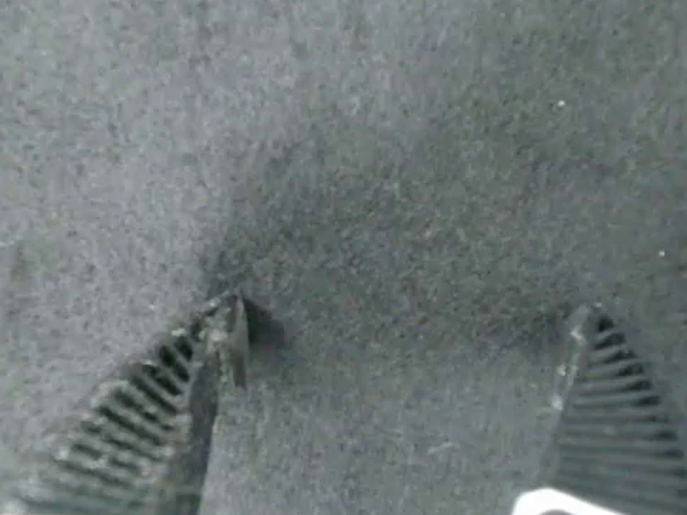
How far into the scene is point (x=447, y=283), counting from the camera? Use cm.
Looks like 11.5 cm.
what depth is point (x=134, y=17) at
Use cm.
Depth: 9.7 cm.
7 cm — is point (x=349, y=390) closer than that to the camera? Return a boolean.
false
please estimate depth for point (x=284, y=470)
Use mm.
123 mm or so.
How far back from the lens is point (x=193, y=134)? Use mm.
Estimated at 103 mm.
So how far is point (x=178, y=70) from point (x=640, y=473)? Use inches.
My estimate is 3.5 in.
